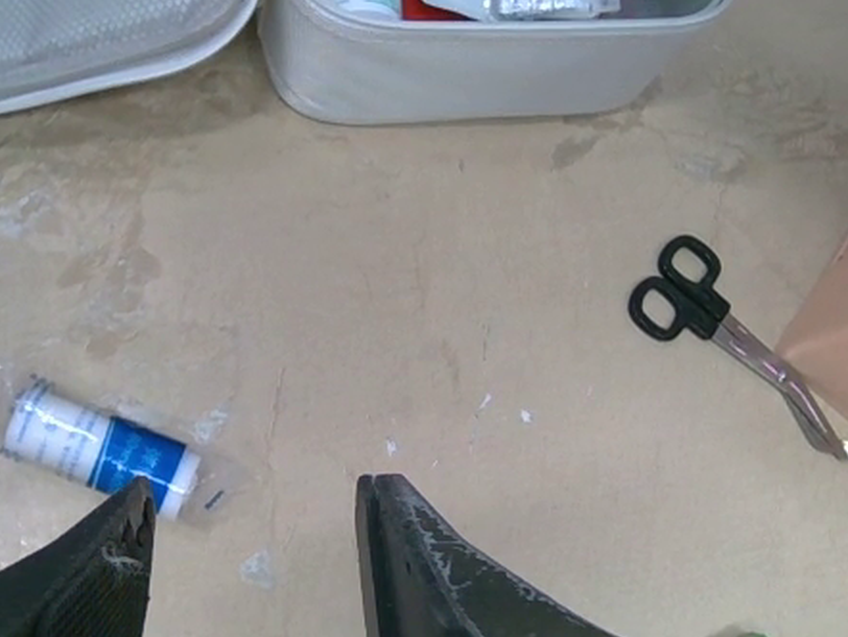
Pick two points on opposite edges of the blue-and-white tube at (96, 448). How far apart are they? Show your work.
Physical span ≈ 8.4 cm
Edge pixels: (12, 411), (195, 491)
Span in pixels = √((195 − 12)² + (491 − 411)²) = 200 px
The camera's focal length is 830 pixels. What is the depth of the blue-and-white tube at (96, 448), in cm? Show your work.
Distance from the camera = focal length × physical span / span in pixels = 830 × 8.4 / 200 = 34.9 cm
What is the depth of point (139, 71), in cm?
35.5
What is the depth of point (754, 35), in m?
0.49
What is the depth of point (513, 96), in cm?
42.5
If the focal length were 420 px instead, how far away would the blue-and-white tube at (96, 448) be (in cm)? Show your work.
Distance from the camera = focal length × physical span / span in pixels = 420 × 8.4 / 200 = 17.6 cm
